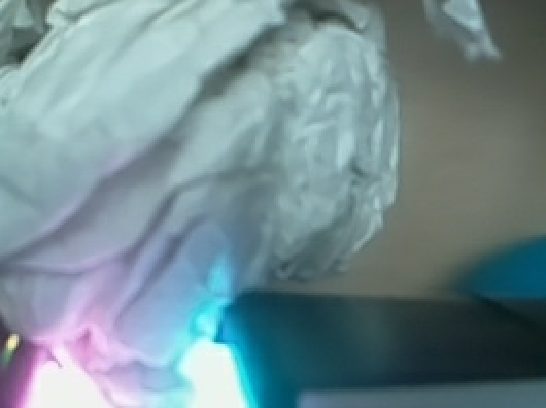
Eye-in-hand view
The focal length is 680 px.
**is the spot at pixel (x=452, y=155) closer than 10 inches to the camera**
yes

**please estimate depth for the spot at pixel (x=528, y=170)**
Its depth is about 5.5 inches.

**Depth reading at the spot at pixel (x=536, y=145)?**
Approximately 5.5 inches.

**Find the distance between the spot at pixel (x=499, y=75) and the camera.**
Estimated at 5.4 inches.

